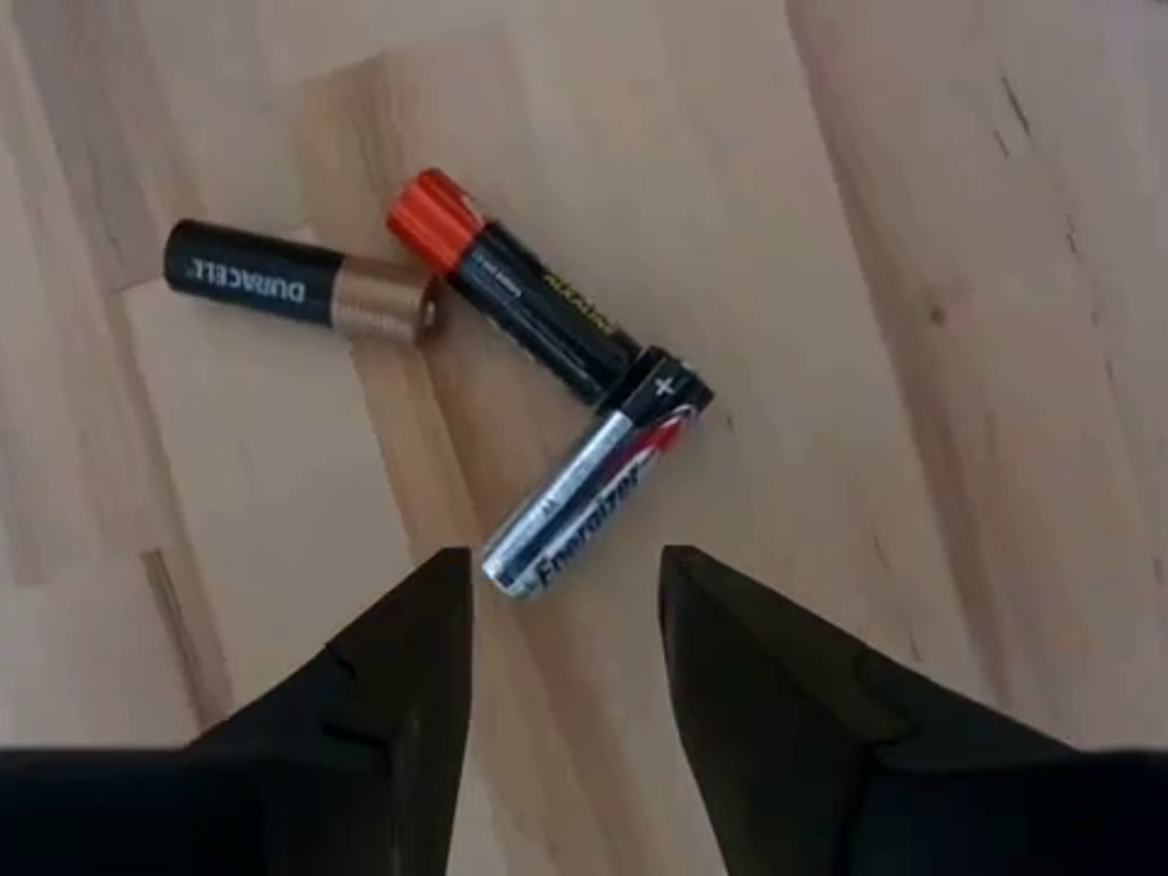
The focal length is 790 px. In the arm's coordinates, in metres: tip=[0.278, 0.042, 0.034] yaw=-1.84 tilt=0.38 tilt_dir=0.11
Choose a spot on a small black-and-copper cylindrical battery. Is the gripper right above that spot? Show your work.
Small black-and-copper cylindrical battery: pixel (312, 283)
Going straight down, the gripper lands at: (568, 557)
Error right in the image ≈ -0.043 m
Error up in the image ≈ 0.047 m
Image right, in the arm's axes = (cos(yaw), sin(yaw)) = (cos(-1.84), sin(-1.84)) = (-0.266, -0.964)
Image up, in the arm's axes = (-sin(yaw), cos(yaw)) = (0.964, -0.266)
Move = error right · image right + error up · image up = -0.043 · (-0.266, -0.964) + 0.047 · (0.964, -0.266) = (0.057, 0.029) m
New position = tip + move = (0.278, 0.042) + (0.057, 0.029) = (0.335, 0.071) m
Distance to move = √(0.057² + 0.029²) = 0.064 m
Lined up (within 0.02 m)? 0.064 ≥ 0.02, so no
